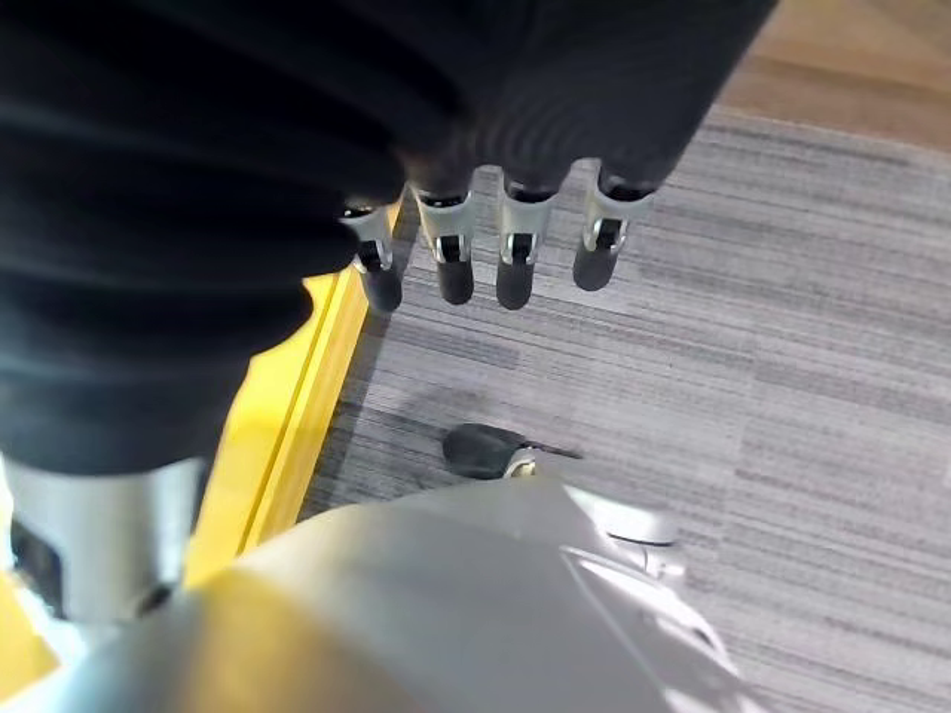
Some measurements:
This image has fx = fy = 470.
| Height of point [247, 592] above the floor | 19 inches |
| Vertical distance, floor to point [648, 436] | 0 inches |
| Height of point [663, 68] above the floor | 21 inches |
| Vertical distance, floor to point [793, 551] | 0 inches |
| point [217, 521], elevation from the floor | 8 inches |
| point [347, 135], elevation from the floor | 21 inches |
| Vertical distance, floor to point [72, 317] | 22 inches |
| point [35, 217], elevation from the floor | 22 inches |
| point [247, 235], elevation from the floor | 21 inches |
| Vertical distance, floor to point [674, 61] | 21 inches |
